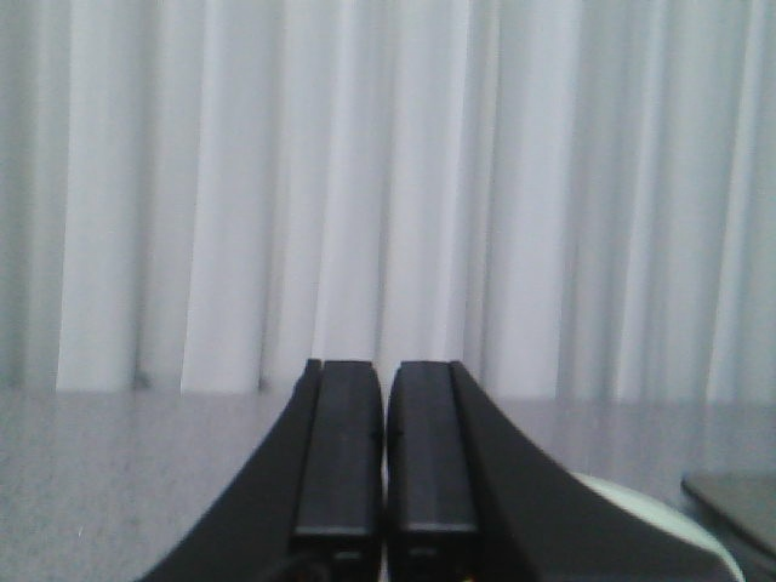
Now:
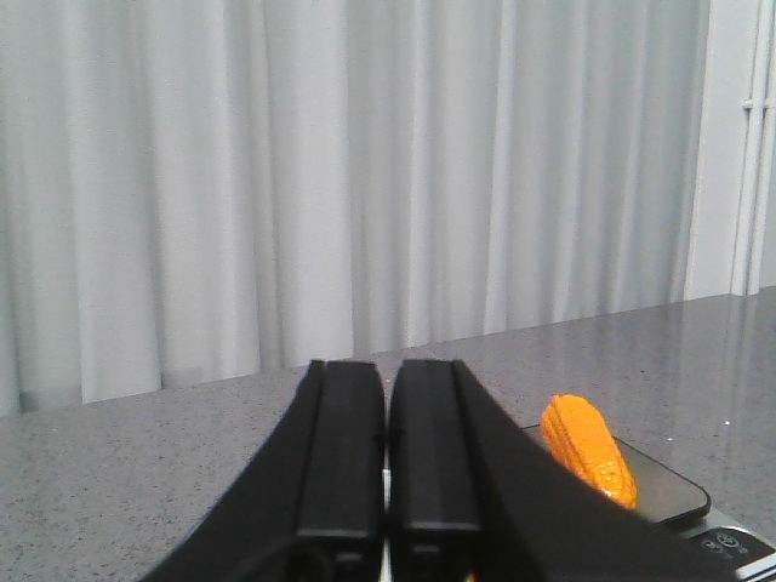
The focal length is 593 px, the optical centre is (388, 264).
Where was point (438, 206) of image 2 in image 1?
[660, 247]
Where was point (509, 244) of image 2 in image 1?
[742, 297]
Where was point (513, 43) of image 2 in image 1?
[756, 85]
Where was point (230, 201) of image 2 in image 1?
[453, 221]
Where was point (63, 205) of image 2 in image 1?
[316, 212]
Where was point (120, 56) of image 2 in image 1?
[377, 90]
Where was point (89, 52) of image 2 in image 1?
[354, 86]
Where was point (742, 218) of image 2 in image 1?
out of view
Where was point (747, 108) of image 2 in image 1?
out of view
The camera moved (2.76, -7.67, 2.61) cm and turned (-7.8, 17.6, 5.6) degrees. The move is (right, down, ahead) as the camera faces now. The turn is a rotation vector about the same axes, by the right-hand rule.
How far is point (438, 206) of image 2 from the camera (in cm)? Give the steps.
In image 1: (660, 247)
Lens distortion: small
Without the rotation = (660, 247) rotated by (7.8, -17.6, -5.6) degrees = (457, 154)
Shift in y = 154 − 206 = -52 px
Pixels from centre = 154 − 264 = -110 px
Depth = (focal length × move down − pixels from centre × move ahead) ÷ shift = (593 × (-7.67) − (-110) × 2.61) ÷ (-52) = (-4548.31 − (-287.1)) ÷ (-52) = -4261.21 ÷ (-52) = 81.9 cm
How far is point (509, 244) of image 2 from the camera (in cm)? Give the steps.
In image 1: (742, 297)
Lens distortion: small
Without the rotation = (742, 297) rotated by (7.8, -17.6, -5.6) degrees = (526, 194)
Shift in y = 194 − 244 = -50 px
Pixels from centre = 194 − 264 = -70 px
Depth = (focal length × move down − pixels from centre × move ahead) ÷ shift = (593 × (-7.67) − (-70) × 2.61) ÷ (-50) = (-4548.31 − (-182.7)) ÷ (-50) = -4365.61 ÷ (-50) = 87.3 cm
